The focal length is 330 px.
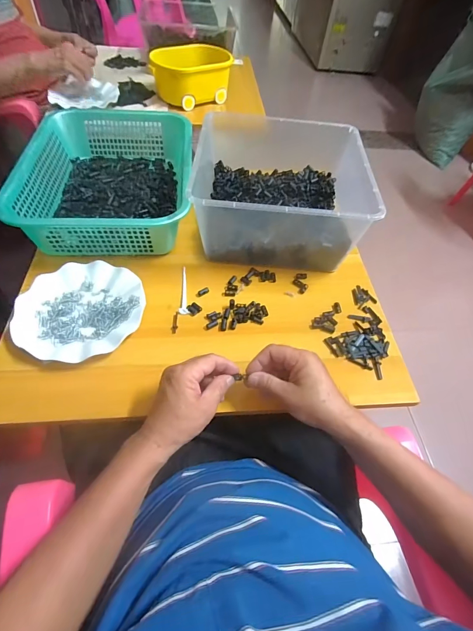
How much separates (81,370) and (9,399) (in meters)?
0.092

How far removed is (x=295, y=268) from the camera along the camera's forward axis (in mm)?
603

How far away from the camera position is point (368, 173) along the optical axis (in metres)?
0.553

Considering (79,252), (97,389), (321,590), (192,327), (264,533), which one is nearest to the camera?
(321,590)

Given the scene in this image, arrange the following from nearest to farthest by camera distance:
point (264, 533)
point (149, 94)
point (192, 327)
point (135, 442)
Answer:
point (264, 533), point (135, 442), point (192, 327), point (149, 94)

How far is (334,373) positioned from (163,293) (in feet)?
0.979

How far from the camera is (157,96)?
0.970 meters

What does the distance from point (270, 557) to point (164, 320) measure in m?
0.345

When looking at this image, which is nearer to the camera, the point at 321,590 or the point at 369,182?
the point at 321,590

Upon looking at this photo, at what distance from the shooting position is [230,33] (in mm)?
1125

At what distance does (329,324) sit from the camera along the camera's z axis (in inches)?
21.04

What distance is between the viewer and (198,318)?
1.737 feet

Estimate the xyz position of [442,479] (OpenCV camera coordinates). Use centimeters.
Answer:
(21.7, 17.3, 35.2)

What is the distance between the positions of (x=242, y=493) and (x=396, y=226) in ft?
5.713

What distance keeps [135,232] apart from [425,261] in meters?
1.607

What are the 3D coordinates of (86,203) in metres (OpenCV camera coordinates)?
(-0.293, -0.219, 0.651)

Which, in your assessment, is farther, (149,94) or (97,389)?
(149,94)

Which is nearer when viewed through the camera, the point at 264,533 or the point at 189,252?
the point at 264,533

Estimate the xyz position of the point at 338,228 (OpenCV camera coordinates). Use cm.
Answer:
(17.2, -14.7, 56.6)

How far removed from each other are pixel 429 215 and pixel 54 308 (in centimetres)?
169.3

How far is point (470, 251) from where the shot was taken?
4.913 feet

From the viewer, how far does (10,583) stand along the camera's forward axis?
0.281 m

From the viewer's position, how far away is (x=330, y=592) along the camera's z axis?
25.3cm
